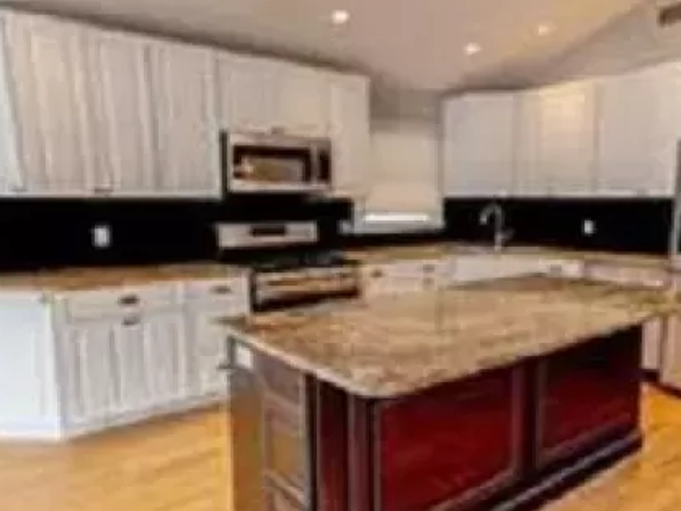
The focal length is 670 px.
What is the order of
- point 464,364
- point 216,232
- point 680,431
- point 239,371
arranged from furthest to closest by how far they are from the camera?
point 216,232 > point 680,431 > point 239,371 > point 464,364

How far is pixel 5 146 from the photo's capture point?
3.88m

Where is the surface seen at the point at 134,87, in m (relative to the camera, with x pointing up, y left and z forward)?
(1.02, 1.23, 4.24)

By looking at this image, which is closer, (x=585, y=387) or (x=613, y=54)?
(x=585, y=387)

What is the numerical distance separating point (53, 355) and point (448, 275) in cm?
311

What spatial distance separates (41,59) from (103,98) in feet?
1.22

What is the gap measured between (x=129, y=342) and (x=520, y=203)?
3.62 metres

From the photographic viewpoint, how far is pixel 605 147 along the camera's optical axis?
5.07 m

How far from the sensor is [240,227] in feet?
16.2

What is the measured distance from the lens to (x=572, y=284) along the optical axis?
3.54 m

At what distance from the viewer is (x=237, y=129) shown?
468 cm

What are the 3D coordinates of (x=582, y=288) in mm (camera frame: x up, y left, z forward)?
(-174, -1281, 3405)

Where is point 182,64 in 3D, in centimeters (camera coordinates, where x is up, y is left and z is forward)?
(121, 99, 440)

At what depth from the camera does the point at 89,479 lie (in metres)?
3.37

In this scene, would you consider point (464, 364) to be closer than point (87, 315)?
Yes

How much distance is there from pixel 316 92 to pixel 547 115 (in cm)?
195

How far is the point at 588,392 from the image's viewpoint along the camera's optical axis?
3.11 meters

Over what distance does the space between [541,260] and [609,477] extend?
243 cm

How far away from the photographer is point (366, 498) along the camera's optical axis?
226cm

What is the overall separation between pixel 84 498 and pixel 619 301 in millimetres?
2638

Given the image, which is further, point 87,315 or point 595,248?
point 595,248

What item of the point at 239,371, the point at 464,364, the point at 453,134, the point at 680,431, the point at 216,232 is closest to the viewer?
the point at 464,364

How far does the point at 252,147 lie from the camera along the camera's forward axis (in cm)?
476
